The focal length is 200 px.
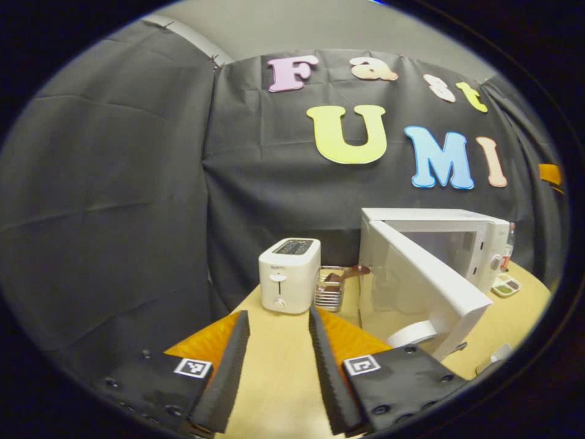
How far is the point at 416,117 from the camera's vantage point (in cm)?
67.0

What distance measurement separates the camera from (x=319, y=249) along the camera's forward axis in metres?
0.560

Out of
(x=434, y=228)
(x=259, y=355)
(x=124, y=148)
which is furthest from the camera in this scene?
(x=124, y=148)

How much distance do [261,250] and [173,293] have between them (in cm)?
43.3

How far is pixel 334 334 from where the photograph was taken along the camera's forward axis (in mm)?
90

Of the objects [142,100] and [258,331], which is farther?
[142,100]

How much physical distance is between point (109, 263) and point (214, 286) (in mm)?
598

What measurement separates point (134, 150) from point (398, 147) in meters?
1.027

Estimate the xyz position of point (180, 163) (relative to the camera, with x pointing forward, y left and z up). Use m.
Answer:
(0.676, 0.453, 0.265)

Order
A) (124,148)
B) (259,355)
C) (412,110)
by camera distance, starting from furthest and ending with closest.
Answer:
(412,110) > (124,148) > (259,355)

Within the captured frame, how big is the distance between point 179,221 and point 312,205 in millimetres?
531

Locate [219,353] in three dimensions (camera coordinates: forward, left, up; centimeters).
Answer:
(7.2, 3.5, -7.8)

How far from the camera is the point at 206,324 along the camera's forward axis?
71.5cm

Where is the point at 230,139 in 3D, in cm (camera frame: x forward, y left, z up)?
(80.1, 28.1, 42.1)

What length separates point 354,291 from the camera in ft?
1.855

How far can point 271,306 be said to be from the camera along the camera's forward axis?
45.9 centimetres

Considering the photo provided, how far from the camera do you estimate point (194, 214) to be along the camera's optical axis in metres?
0.743

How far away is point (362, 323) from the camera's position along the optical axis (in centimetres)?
36.9

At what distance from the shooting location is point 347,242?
767 mm

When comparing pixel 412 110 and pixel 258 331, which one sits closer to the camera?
pixel 258 331

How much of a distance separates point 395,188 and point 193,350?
845 millimetres

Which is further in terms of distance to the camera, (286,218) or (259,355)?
(286,218)

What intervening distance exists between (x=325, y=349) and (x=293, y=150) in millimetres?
795
